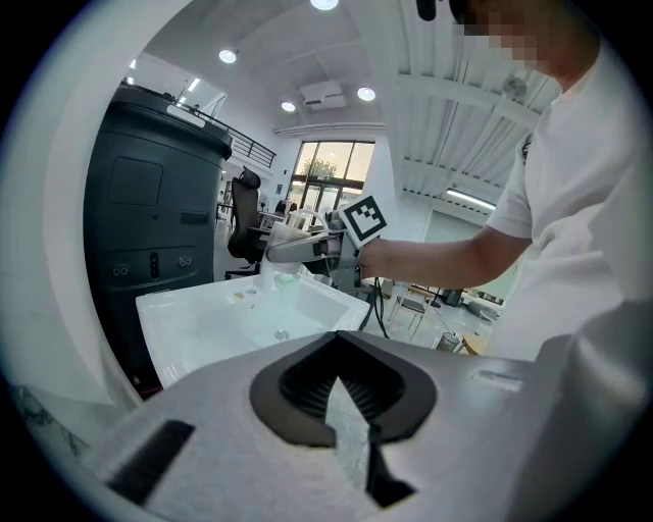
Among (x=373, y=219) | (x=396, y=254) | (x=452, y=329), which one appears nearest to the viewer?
(x=373, y=219)

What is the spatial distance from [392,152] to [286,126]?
5121 mm

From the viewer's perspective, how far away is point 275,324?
23.69 inches

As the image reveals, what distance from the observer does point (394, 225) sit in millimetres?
4323

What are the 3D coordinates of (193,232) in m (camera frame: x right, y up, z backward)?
(-0.501, 0.100, -0.458)

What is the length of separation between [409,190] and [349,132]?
9.309 feet

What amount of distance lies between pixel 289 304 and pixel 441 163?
3.409 m

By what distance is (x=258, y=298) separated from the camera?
54.6 centimetres

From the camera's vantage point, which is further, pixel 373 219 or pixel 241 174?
pixel 241 174

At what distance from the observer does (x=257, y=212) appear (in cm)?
150.1

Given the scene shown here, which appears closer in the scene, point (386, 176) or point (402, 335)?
point (402, 335)

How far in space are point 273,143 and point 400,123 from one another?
567.6 cm

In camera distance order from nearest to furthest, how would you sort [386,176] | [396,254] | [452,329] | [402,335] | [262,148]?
1. [396,254]
2. [402,335]
3. [452,329]
4. [386,176]
5. [262,148]

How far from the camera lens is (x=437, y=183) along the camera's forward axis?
9.656ft

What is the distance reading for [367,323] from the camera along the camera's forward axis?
2006mm

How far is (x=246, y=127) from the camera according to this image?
153.88 inches

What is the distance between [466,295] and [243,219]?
18.115ft

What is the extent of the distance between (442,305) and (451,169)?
3.228 m

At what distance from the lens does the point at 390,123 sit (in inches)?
61.40

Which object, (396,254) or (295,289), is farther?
(295,289)

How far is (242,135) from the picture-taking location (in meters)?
3.918

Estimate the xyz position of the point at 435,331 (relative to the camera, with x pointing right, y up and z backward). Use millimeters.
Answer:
(1748, -1189, -2112)

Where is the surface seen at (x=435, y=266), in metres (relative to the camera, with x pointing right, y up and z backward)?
(0.191, -0.012, -0.246)
